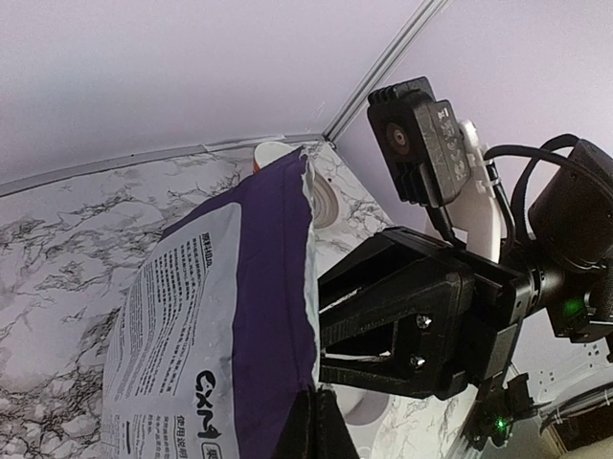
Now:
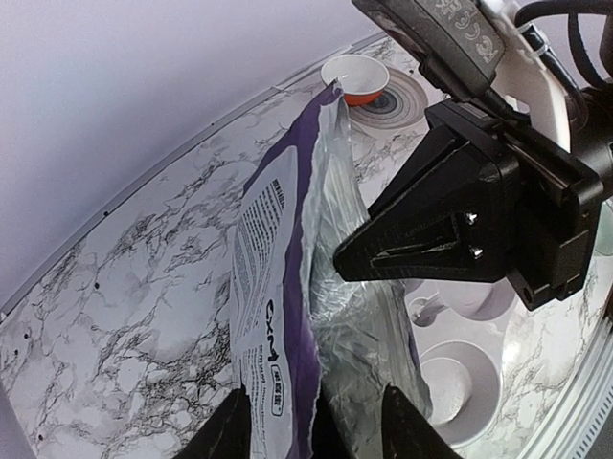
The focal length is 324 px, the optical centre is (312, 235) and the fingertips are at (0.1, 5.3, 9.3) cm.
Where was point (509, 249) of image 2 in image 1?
[447, 360]
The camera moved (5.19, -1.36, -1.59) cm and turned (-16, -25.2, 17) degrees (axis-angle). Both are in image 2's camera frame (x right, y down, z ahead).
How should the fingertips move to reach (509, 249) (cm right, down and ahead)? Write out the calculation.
Same point in image 1: (447, 360)
Lens distortion: large, but it mostly cancels out here
With the camera's turn undone = (447, 360) rotated by (16, 25.2, -17) degrees = (682, 208)
Disparity in x = 682 - 509 = 173 px
Pixels from centre = 682 - 312 = 370 px
Depth = (focal length * move right - pixels from centre * move ahead) / disparity = (324 * 5.19 - 370 * (-1.59)) / 173 = (1681.56 - (-588.3)) / 173 = 2269.86 / 173 = 13.1 cm
Right of the camera: about 9.1 cm
Down from the camera: about 0.6 cm
From the fingertips = (right, down, depth) - fingertips = (9.1, 0.6, 13.1) - (0.1, 5.3, 9.3) = (9.0, -4.7, 3.8) cm
Between the fingers? no
